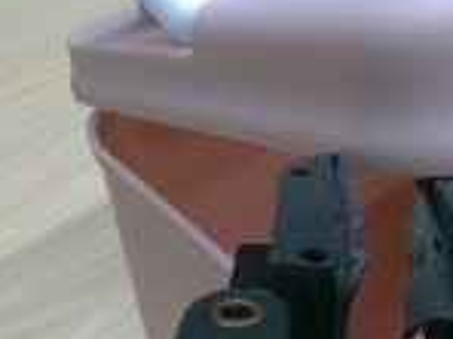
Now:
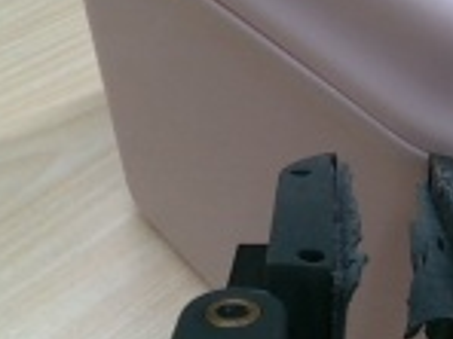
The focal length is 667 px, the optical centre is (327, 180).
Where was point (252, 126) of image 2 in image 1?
out of view
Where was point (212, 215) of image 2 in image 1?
out of view
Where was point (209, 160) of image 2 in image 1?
out of view
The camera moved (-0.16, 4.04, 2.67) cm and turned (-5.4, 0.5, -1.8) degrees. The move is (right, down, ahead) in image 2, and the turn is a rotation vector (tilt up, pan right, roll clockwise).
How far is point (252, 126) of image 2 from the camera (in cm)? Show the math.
Same point in image 1: out of view, so can't triangulate
Depth ≈ 14.7 cm
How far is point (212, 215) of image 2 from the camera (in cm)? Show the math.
Same point in image 1: out of view, so can't triangulate
Depth ≈ 19.7 cm
